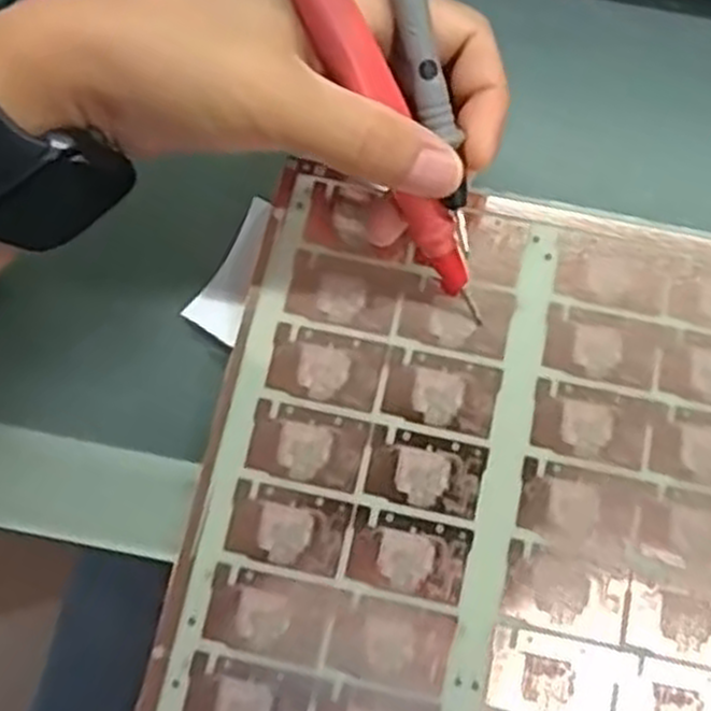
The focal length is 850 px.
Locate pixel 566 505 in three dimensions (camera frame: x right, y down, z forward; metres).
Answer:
(0.065, 0.044, 0.267)

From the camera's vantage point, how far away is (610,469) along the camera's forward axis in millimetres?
266

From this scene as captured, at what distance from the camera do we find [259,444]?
0.273 meters

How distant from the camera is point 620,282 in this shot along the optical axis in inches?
10.66

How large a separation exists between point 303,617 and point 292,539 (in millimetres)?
22

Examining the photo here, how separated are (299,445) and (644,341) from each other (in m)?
0.113

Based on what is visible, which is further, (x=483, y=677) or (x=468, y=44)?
(x=483, y=677)

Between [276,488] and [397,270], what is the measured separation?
0.076 metres

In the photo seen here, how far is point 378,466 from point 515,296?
68mm

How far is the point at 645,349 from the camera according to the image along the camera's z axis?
0.268 meters

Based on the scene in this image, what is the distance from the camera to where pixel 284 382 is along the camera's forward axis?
27.4 cm

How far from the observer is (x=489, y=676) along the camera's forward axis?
26.6cm

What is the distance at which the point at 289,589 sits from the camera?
271mm

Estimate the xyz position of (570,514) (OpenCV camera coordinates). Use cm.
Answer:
(6.6, 4.6, 26.7)

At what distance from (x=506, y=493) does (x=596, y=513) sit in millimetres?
28

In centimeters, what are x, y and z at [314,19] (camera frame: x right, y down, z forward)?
(-1.1, -9.1, 21.9)

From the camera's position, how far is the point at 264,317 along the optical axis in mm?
276

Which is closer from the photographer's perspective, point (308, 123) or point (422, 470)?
point (308, 123)

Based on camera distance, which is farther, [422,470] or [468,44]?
[422,470]

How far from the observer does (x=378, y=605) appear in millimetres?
269

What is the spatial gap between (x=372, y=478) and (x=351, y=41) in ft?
0.430
